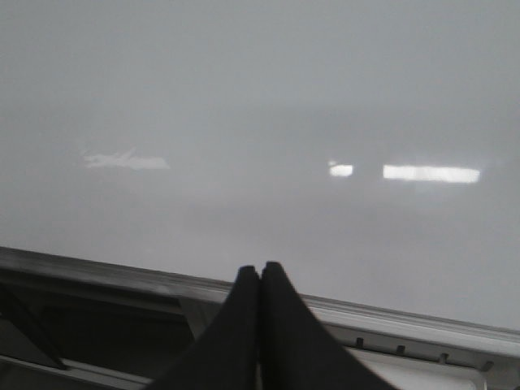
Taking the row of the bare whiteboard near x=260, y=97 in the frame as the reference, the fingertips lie below it.
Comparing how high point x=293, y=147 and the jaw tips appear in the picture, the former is higher.
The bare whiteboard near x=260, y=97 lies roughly 8.0 in from the fingertips.
